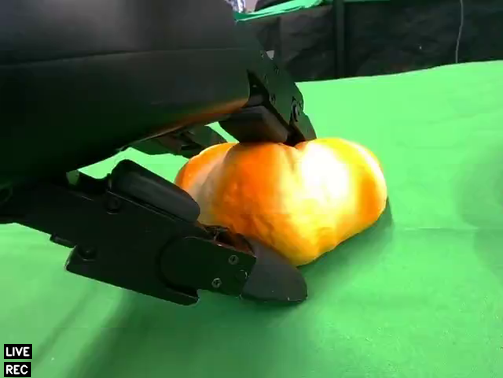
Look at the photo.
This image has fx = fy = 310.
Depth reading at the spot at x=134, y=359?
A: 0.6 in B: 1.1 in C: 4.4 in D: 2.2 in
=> C
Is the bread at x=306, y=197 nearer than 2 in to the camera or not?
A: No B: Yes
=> A
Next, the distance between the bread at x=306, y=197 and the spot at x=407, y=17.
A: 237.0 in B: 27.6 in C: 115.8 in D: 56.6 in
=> B
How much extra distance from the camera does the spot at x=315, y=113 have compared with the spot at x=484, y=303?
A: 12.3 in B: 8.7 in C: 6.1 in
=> B
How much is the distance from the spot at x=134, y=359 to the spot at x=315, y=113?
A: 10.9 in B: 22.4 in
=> A
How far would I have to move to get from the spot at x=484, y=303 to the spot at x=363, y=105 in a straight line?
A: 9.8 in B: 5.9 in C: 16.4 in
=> A
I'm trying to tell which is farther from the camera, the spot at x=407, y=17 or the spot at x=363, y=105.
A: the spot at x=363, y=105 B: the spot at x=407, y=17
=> B
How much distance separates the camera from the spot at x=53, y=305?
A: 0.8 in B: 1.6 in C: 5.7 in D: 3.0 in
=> C
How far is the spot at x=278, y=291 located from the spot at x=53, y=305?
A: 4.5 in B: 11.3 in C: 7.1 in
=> A
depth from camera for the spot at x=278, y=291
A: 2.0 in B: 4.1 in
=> B
